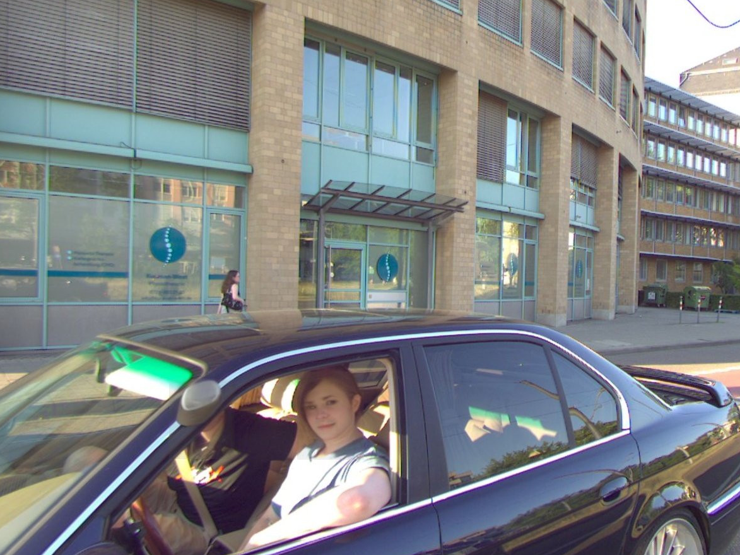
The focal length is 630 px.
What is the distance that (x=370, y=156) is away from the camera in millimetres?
15543

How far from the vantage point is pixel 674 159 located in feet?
158

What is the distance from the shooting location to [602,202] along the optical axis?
81.0 feet

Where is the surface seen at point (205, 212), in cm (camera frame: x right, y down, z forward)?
(-332, -128, 1327)

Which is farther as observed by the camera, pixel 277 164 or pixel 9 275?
pixel 277 164

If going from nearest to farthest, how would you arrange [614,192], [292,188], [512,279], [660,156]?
[292,188] < [512,279] < [614,192] < [660,156]

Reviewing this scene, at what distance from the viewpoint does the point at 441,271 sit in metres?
16.8

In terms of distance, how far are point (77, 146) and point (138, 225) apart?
170cm

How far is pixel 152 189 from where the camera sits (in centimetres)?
1559

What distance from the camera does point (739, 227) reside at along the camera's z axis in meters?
54.9

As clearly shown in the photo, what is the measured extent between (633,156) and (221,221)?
68.2ft

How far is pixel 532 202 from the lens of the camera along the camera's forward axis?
801 inches

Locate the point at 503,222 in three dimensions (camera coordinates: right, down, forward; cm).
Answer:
(412, -161, 1900)

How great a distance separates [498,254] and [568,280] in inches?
134

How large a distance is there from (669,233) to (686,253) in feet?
8.02

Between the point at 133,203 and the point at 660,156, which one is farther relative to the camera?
the point at 660,156

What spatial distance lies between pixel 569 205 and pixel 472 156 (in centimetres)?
568

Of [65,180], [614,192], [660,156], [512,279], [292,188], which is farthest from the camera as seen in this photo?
[660,156]

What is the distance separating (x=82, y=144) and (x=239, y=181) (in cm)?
300

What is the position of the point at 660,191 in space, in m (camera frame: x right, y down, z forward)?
(23.26, -6.64, 48.10)

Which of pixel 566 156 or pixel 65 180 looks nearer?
pixel 65 180

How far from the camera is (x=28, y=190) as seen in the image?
11680 mm

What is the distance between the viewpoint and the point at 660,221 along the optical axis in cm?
4971
